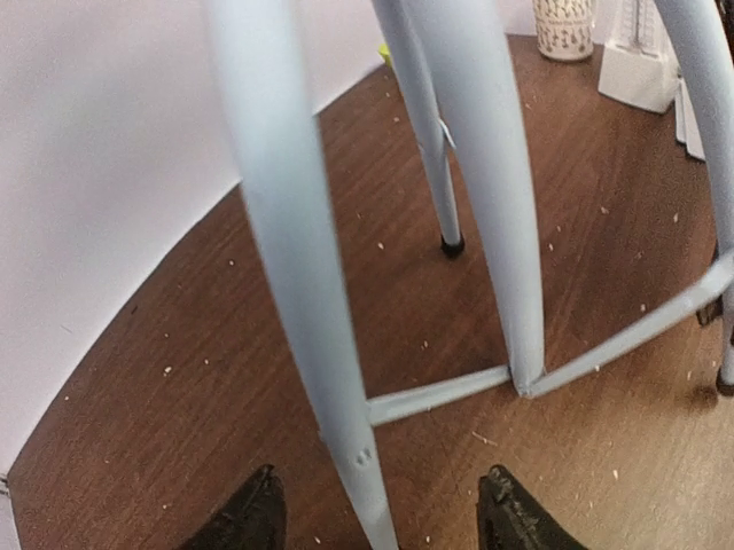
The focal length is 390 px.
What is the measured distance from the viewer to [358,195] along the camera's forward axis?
410 mm

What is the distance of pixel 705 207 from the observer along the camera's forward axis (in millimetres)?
257

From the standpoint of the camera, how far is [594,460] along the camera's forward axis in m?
0.19

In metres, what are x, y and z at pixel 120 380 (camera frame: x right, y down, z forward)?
(-0.296, 0.109, 0.371)

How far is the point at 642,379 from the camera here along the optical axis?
0.21 m

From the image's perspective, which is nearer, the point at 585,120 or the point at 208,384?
the point at 208,384

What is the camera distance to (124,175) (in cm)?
41.9

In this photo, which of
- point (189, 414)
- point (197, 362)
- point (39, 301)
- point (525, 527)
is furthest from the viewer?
point (39, 301)

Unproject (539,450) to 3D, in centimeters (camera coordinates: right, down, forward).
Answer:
(10.1, 10.2, 21.1)

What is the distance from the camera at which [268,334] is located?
33.8 centimetres

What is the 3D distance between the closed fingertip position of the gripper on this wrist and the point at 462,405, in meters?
0.17

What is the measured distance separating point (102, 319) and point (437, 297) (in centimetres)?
46.8

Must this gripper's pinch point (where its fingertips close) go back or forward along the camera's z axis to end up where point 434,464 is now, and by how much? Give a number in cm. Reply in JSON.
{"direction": "forward", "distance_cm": 13.6}

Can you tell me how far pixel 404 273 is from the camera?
0.33 m

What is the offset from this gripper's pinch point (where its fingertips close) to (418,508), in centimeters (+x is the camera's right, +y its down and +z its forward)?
(2.5, 8.6, 12.2)

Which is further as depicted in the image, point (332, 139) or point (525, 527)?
point (332, 139)

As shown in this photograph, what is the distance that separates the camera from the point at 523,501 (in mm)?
71

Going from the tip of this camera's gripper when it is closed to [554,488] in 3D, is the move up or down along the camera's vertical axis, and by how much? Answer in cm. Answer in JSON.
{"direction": "down", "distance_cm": 6.9}

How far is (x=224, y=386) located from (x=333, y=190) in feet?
0.80

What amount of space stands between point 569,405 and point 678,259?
0.506ft

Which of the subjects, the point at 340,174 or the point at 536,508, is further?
the point at 340,174

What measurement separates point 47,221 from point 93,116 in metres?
0.14

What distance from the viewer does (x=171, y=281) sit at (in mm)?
441

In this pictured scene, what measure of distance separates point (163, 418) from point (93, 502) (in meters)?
0.14

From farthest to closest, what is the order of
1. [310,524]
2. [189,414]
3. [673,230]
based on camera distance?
[189,414] > [673,230] > [310,524]

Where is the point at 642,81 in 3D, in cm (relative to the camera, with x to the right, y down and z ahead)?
(30.7, -23.6, 33.0)

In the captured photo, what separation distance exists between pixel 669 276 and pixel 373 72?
57.0 cm
